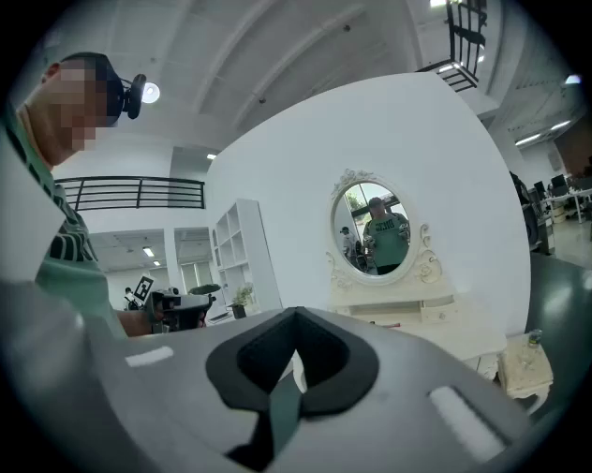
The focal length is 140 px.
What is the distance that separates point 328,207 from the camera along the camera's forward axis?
0.914 metres

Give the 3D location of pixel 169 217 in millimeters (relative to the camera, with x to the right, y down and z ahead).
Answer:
(-2671, -399, 2383)

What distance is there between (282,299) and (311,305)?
0.367m

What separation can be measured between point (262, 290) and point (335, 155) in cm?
127.4

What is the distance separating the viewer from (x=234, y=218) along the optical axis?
143.9 cm

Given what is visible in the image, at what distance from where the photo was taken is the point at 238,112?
8.990 ft

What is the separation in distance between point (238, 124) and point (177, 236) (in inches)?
126.55

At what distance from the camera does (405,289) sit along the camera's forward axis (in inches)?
24.59

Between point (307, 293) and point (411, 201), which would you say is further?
point (307, 293)

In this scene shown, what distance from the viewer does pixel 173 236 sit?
2.369m

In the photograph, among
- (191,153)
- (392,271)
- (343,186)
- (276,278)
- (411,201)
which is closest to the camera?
(411,201)

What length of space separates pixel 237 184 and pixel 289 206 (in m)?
1.124

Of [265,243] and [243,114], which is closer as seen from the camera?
[265,243]

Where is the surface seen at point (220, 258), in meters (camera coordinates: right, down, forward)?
(-0.962, 0.274, 1.671)

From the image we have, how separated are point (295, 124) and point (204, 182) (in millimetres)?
3280

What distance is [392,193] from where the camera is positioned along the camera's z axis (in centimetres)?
66.7

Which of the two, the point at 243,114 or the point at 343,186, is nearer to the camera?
the point at 343,186

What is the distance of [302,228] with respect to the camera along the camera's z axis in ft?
3.628

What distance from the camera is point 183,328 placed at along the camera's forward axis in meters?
0.233

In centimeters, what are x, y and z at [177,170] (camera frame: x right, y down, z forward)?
(-323.2, -179.6, 299.6)

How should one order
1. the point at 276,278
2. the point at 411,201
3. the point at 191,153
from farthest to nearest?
1. the point at 191,153
2. the point at 276,278
3. the point at 411,201

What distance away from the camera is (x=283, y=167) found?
1222 millimetres

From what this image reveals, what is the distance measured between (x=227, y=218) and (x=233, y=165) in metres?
1.016
